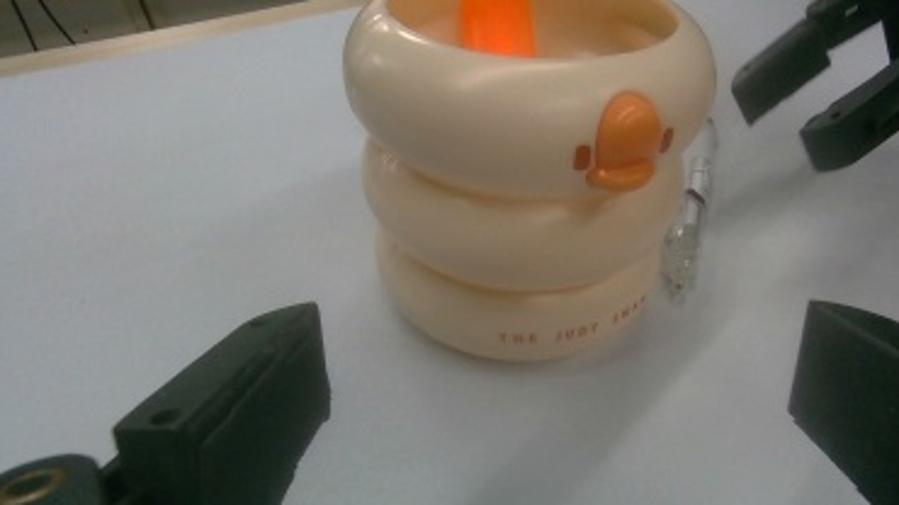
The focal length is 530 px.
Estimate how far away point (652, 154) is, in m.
0.122
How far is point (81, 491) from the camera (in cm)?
5.3
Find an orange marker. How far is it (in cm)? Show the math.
Pixel: (506, 35)
Edge pixels: (462, 29), (533, 29)
Size in the image = 533 − 462 = 71 px
Actual size ≈ 2.3 cm
Depth = focal length × actual size / size in the image = 530 × 2.3 / 71 = 17.2 cm
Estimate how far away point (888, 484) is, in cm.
7.6
